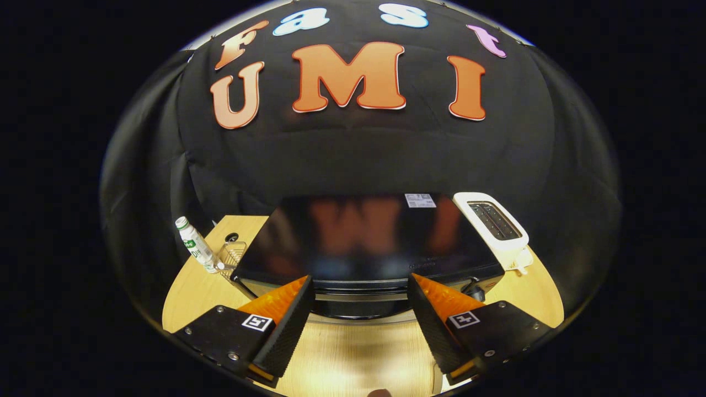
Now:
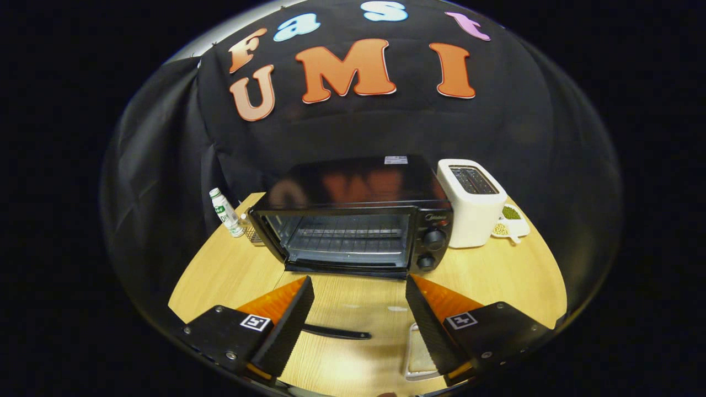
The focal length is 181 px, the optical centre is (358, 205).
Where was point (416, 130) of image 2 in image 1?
[421, 153]
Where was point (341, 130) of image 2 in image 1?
[335, 149]
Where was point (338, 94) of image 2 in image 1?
[337, 104]
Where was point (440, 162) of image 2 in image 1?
[456, 197]
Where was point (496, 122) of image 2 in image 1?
[500, 147]
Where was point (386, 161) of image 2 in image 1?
[409, 202]
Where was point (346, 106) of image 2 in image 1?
[345, 119]
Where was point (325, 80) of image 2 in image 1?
[324, 86]
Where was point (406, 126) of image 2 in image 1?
[410, 148]
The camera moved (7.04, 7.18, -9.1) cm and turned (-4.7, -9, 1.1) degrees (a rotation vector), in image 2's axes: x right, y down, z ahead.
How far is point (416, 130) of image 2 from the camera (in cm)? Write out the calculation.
Same point in image 1: (421, 153)
Lens distortion: too large to triangulate
Depth by eye ≈ 58.0 cm
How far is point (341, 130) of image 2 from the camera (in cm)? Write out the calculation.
Same point in image 1: (335, 149)
Lens distortion: too large to triangulate
Depth by eye ≈ 62.7 cm
